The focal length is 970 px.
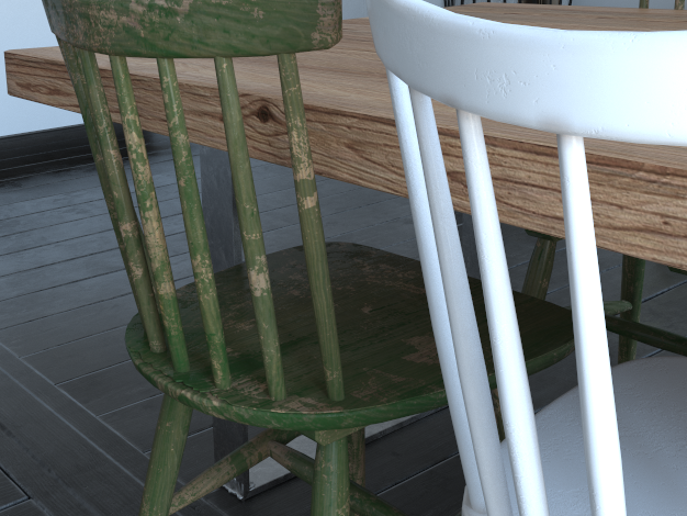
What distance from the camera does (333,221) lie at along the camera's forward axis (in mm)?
2992

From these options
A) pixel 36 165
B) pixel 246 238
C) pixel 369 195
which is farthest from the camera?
pixel 36 165

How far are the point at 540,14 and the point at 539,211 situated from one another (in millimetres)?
1068

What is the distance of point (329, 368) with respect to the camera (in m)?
0.88

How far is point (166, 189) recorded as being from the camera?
338 centimetres

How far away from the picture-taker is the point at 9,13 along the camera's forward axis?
3636 mm

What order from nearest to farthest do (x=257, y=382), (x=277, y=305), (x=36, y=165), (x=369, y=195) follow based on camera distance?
(x=257, y=382)
(x=277, y=305)
(x=369, y=195)
(x=36, y=165)

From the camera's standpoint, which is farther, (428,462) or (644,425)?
(428,462)

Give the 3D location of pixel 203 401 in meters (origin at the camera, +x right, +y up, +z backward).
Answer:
(-0.13, -0.13, -0.91)

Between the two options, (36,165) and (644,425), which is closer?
(644,425)

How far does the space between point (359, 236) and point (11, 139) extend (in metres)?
2.16

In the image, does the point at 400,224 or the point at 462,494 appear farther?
the point at 400,224

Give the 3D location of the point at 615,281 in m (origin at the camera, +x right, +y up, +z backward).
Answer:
(0.67, -0.05, -2.48)

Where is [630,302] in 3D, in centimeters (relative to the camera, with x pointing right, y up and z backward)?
(51, -8, -180)

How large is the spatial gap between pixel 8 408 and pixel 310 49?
4.40 ft

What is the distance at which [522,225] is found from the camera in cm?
68

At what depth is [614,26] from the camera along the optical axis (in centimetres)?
143

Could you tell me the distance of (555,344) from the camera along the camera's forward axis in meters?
1.03

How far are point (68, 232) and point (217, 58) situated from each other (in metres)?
2.29

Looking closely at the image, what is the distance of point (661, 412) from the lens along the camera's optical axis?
0.89 meters

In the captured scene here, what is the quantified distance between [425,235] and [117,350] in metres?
1.52

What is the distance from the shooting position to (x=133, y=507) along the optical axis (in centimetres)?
152

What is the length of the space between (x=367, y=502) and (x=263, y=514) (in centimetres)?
43
